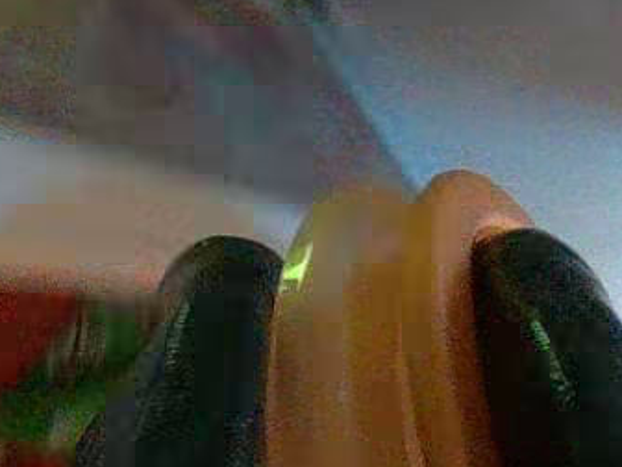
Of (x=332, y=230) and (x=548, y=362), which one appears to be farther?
(x=332, y=230)

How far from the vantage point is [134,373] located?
0.070 metres

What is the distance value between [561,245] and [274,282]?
0.033 metres

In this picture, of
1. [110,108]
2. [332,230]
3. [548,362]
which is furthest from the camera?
[110,108]

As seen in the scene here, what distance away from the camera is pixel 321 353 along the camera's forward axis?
0.081 m

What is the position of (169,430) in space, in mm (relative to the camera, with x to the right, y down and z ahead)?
(-12, 16, 61)

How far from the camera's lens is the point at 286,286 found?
0.090m

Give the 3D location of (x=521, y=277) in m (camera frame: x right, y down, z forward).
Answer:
(0.022, 0.004, 0.079)

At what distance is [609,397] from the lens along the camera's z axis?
6.3 cm

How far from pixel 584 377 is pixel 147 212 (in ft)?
0.576

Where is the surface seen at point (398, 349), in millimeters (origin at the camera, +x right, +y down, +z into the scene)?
(9, 12, 79)

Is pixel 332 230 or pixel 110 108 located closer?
pixel 332 230

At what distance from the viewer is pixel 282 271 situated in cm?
9.3

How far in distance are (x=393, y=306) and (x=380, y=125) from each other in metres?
0.408

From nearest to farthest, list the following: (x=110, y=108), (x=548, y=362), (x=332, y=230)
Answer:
1. (x=548, y=362)
2. (x=332, y=230)
3. (x=110, y=108)

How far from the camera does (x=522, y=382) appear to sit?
0.230 feet

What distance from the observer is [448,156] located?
45.0cm

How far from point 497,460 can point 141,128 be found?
0.222 m

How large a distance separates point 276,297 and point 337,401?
16 mm

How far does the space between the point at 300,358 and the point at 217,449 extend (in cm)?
2.3

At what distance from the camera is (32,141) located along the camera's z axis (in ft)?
0.624

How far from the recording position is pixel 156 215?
0.745ft
